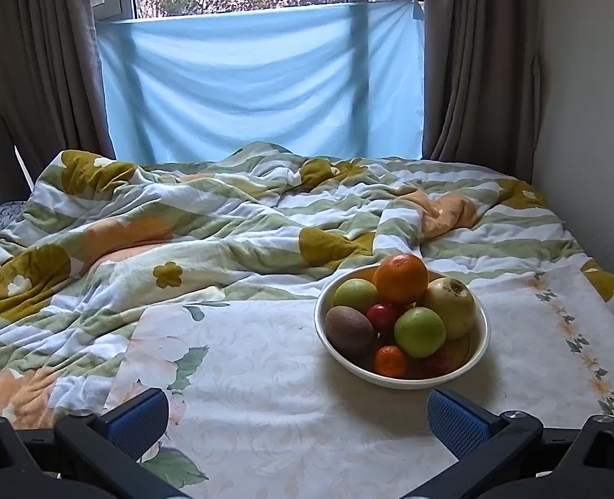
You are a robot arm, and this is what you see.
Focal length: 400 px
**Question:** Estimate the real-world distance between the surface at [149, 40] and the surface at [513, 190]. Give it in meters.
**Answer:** About 1.44 meters

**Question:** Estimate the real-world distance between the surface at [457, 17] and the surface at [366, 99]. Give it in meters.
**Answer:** About 0.51 meters

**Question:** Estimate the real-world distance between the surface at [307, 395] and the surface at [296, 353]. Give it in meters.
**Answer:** About 0.06 meters

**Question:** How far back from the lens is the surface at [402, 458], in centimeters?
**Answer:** About 32 centimeters

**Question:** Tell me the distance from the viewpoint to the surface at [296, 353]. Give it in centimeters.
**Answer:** About 43 centimeters

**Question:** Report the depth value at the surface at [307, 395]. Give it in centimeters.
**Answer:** About 38 centimeters

